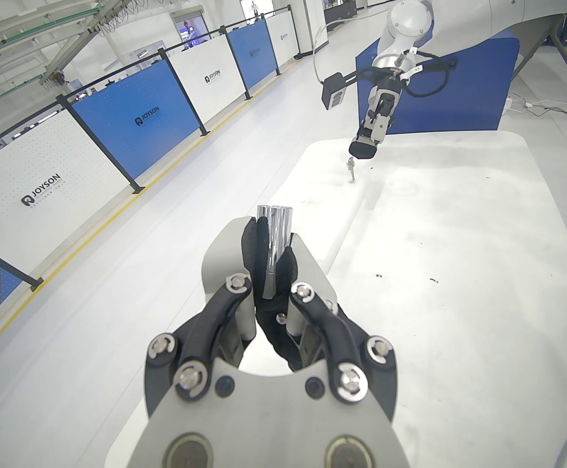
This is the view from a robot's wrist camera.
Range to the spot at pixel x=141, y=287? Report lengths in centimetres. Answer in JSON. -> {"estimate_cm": 147.2}
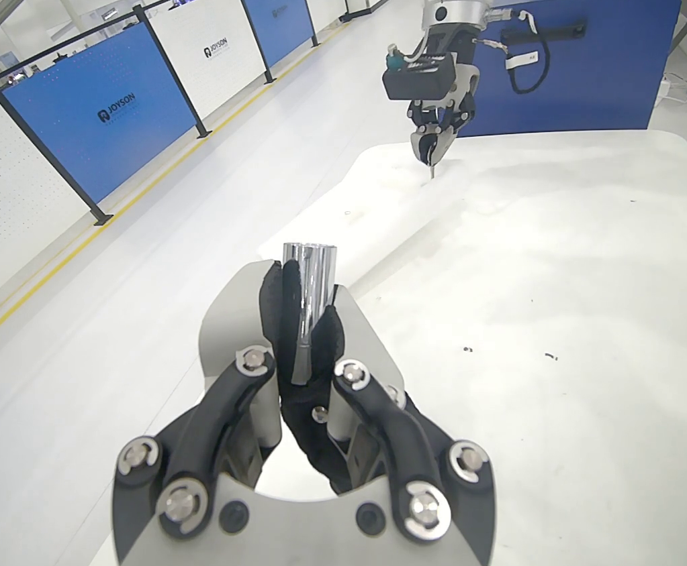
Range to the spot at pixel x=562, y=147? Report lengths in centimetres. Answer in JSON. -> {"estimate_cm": 61.8}
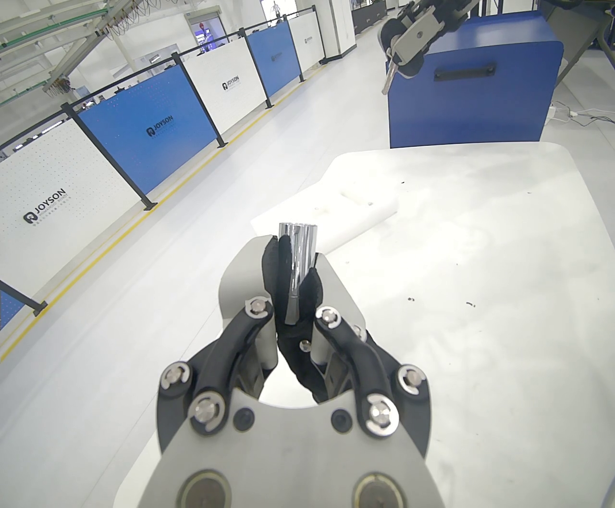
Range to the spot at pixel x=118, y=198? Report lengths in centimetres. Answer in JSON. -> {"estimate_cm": 243.5}
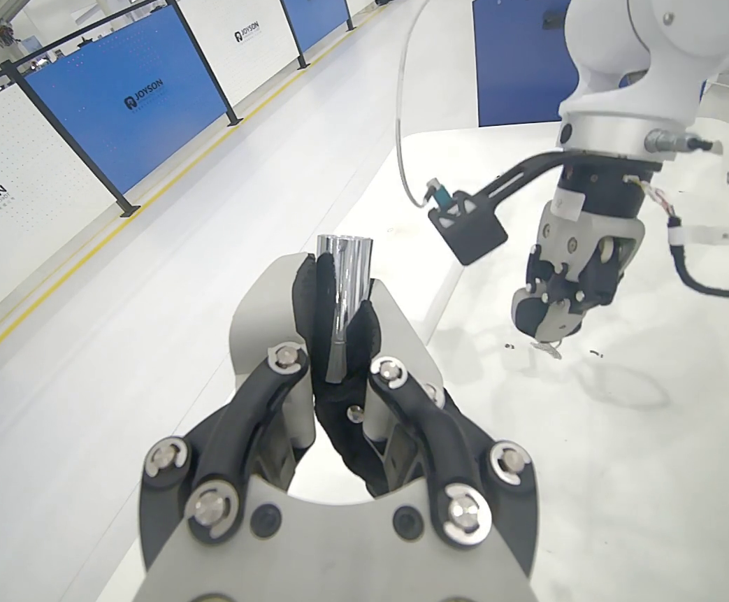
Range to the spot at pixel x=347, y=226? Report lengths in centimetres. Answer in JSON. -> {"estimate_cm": 56.0}
